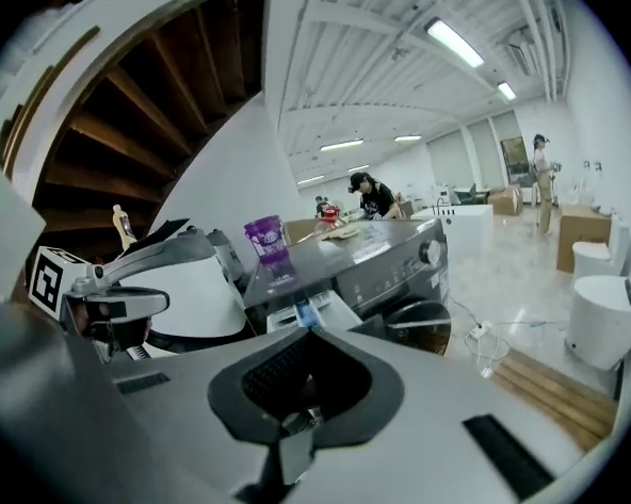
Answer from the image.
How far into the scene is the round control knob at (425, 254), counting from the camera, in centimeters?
Roughly 39.3 centimeters.
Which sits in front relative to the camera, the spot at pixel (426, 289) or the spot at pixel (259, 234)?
The spot at pixel (426, 289), it seems.
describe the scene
A wide fisheye view of a bright white room with a shiny floor and ceiling lights, with a wooden staircase overhead at the left. A grey appliance with a purple container on top sits in the middle, with gripper hardware in the foreground. People are further back in the room, along with cardboard boxes and white furniture.
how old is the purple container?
Can't tell from the photo.
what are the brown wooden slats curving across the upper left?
A staircase, seen from below
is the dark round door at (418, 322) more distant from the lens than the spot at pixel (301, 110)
no
